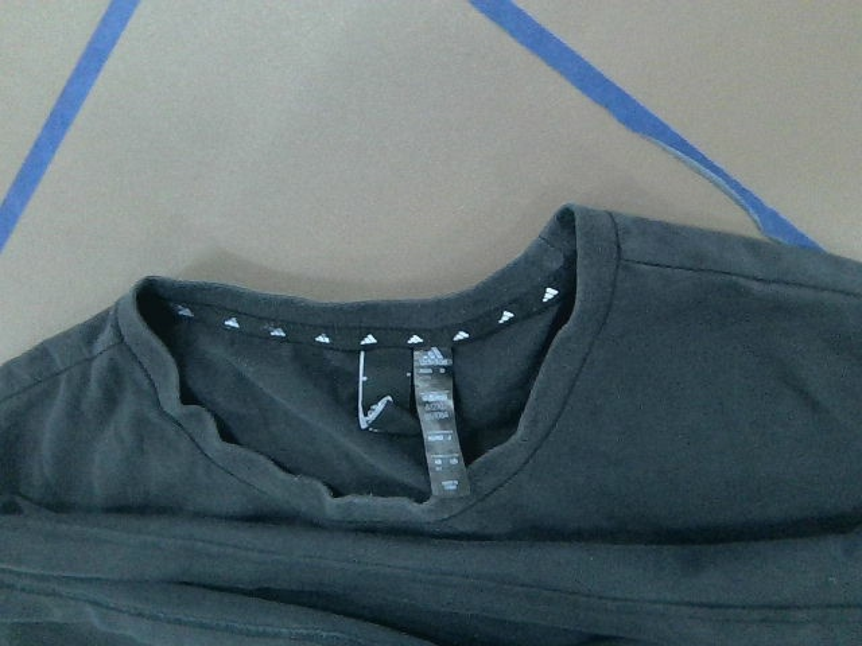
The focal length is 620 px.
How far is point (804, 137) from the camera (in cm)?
23.4
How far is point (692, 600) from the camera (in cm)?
23.7
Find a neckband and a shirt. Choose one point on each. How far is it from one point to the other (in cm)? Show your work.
Neckband: pixel (573, 249), depth ≈ 22.6 cm
Shirt: pixel (597, 444), depth ≈ 24.4 cm
Difference in the image plane ≈ 7.6 cm
Depth difference = 24.4 - 22.6 = 1.8 cm
Straight-line distance = √(difference in the image plane² + depth difference²) = √(7.6² + 1.8²) = 7.8 cm
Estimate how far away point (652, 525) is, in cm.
24.7
